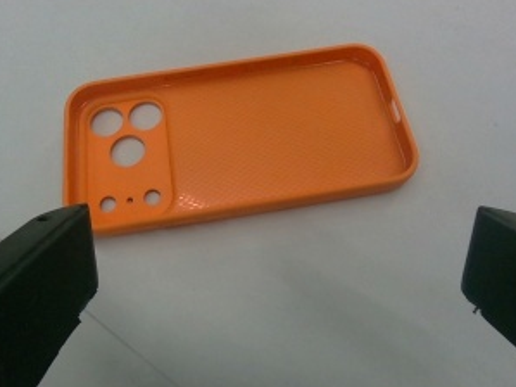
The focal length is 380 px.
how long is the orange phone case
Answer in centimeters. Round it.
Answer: 16 cm.
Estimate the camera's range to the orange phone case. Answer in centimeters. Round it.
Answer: 18 cm.
